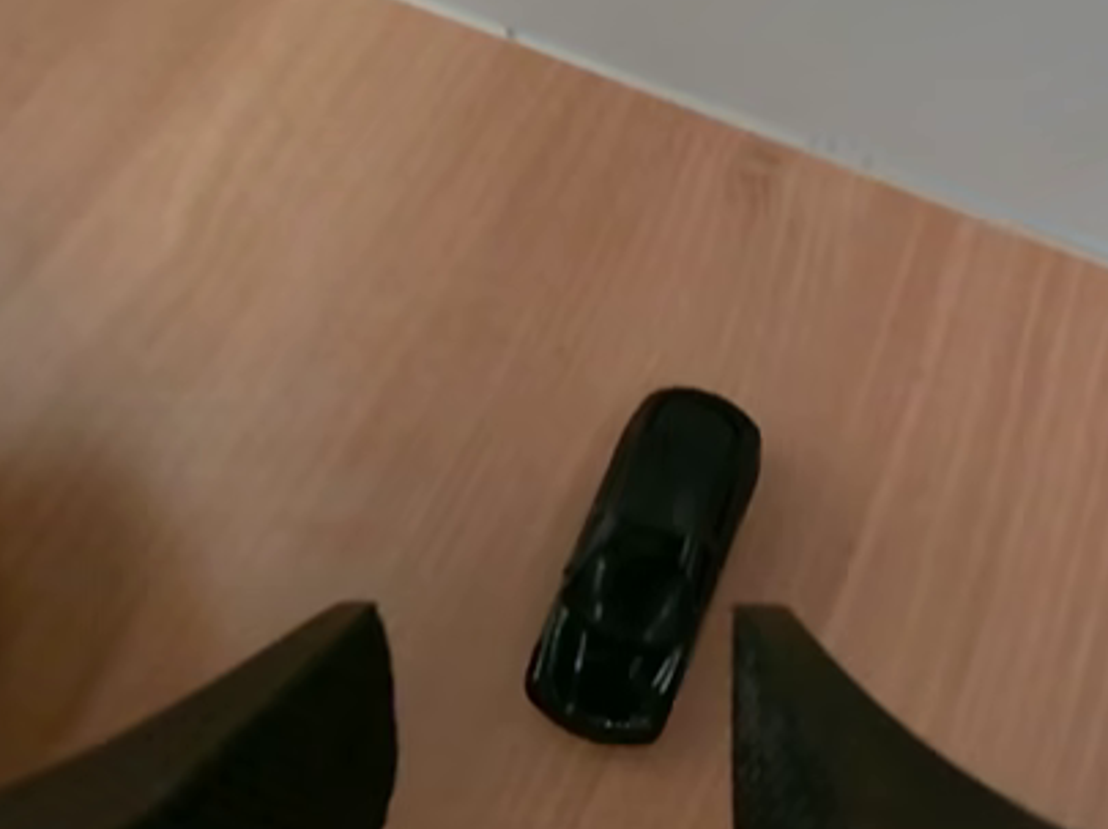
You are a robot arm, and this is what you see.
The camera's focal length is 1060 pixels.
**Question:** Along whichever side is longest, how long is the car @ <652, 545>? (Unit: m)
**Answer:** 0.067 m

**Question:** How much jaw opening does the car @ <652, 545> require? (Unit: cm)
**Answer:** 2.7 cm

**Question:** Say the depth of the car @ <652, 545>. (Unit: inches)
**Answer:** 7.6 in

